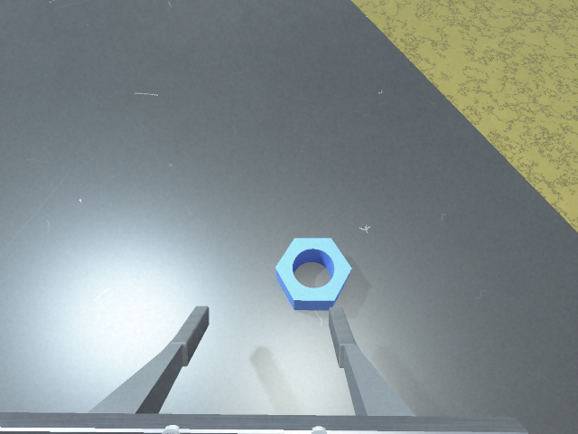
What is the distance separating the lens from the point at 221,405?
0.606ft

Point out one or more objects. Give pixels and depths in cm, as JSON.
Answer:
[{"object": "nut", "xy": [317, 255], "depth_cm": 21.5}]

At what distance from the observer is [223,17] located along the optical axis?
1.204 feet

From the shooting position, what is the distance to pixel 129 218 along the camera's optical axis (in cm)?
24.5

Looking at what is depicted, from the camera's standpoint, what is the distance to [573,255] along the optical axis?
0.733 ft

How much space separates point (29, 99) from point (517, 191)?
40.9 cm

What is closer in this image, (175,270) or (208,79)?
(175,270)

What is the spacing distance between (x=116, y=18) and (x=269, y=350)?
0.378 metres

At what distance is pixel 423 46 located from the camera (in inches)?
64.78

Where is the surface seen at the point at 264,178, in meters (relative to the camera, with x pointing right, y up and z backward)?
(-0.019, 0.029, -0.260)

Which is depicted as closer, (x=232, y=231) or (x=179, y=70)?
(x=232, y=231)

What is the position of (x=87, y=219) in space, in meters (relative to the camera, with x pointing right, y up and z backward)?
(-0.143, -0.002, -0.245)

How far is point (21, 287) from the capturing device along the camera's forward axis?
0.220 metres

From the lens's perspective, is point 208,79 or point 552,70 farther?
point 552,70

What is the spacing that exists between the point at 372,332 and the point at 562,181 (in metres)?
1.407

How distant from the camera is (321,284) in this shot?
0.217 m

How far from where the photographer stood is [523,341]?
19.8cm

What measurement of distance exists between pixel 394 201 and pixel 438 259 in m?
0.050
